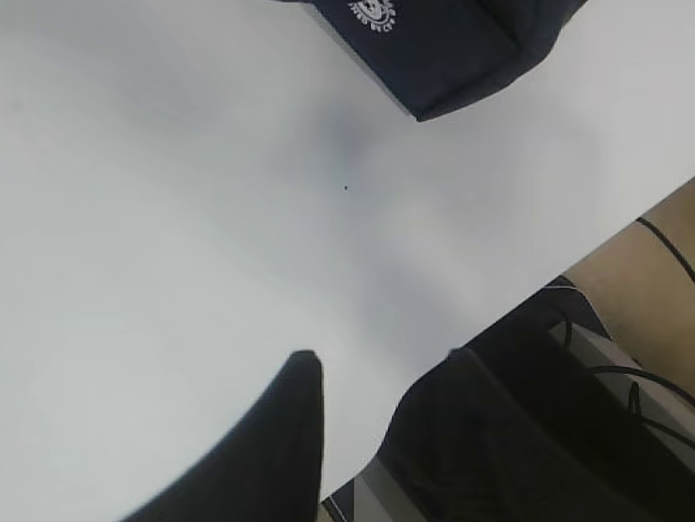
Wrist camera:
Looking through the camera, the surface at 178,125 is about 394 millimetres away.
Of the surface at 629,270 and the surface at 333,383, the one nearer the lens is the surface at 333,383.
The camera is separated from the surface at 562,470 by 80 millimetres.
